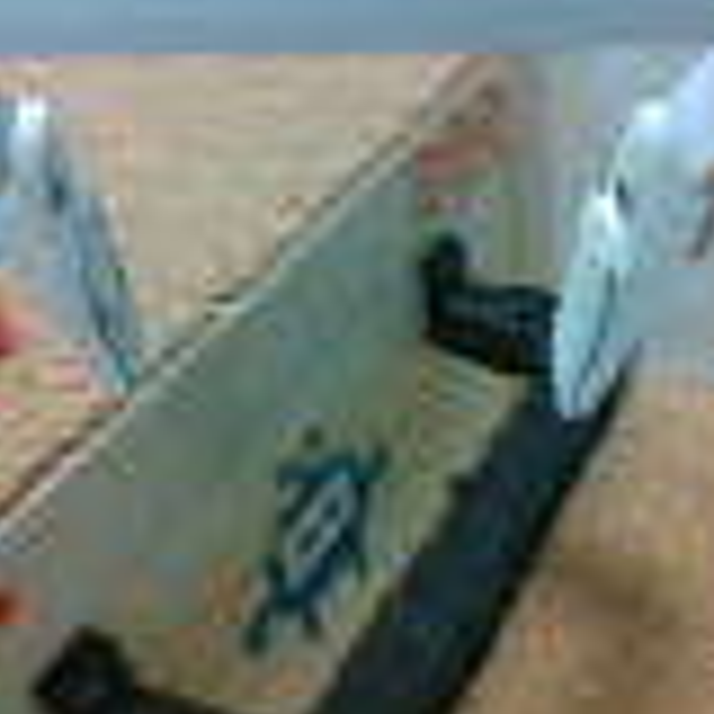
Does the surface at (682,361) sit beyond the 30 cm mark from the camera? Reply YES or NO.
YES
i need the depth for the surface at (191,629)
26.7 cm
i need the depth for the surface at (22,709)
21.7 cm
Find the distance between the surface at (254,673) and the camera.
30.1 cm
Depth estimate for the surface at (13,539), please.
20.2 cm
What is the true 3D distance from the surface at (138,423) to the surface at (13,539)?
3.9 cm
